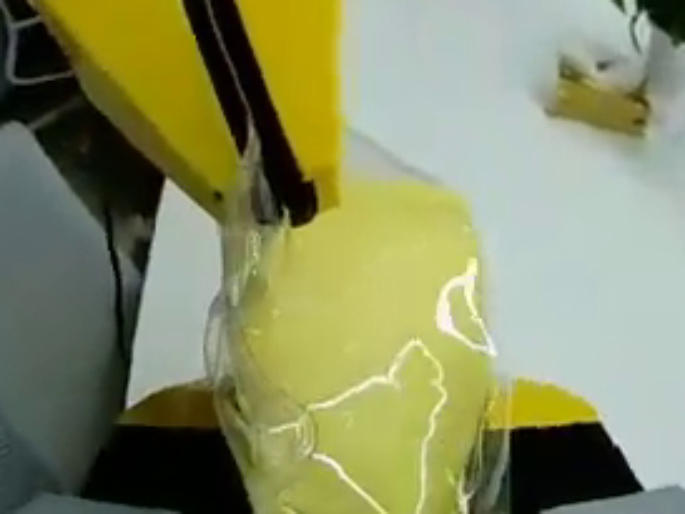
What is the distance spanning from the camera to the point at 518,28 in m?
0.86

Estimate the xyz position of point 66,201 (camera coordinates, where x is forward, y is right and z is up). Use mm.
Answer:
(345, -199, 32)

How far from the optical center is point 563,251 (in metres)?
0.44

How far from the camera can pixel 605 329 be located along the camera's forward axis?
14.91 inches

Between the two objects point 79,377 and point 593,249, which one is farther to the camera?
point 593,249

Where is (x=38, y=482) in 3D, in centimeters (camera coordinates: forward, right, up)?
(26.3, -18.0, -14.6)

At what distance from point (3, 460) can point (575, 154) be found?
23.73 inches

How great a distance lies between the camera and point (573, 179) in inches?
20.47

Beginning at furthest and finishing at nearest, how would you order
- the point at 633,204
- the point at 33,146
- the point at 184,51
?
1. the point at 633,204
2. the point at 33,146
3. the point at 184,51

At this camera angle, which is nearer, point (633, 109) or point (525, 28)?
point (633, 109)

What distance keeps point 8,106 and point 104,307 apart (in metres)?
2.14

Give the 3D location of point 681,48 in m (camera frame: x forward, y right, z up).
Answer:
(0.515, 0.418, 0.235)

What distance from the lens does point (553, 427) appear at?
8.6 centimetres

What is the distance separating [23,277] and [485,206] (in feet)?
1.29

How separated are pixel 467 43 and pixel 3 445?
0.82 metres

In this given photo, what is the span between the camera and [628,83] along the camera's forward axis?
1.862 ft

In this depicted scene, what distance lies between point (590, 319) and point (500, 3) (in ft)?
2.70

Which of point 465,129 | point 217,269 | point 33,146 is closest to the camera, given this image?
point 33,146

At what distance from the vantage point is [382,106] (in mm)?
626

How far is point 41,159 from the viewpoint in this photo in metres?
0.33

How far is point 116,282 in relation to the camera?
38.4 cm

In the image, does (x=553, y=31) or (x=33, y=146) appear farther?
(x=553, y=31)

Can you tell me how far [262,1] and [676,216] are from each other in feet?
1.80
